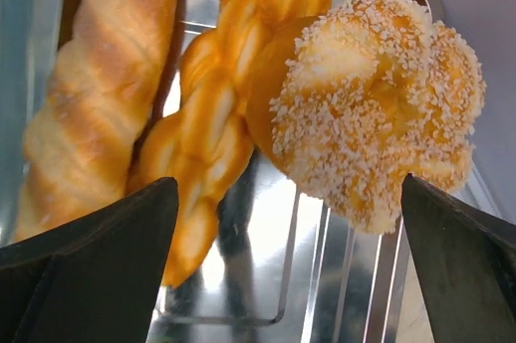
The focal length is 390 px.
Input: Looking at a transparency of this image from its reverse side, is the sesame bun near [379, 107] to the right or left? Return JSON.
Output: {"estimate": "left"}
Input: With x increasing to the right across the image, is the x-coordinate of the long loaf near [100, 73] greater than that of the twisted bread near [214, 107]? Return JSON.
Output: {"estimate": "no"}
Input: From the camera's view, which side of the sesame bun near [379, 107] should you push, right or left, to slide it away from the long loaf near [100, 73]? Return JSON.
Output: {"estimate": "left"}
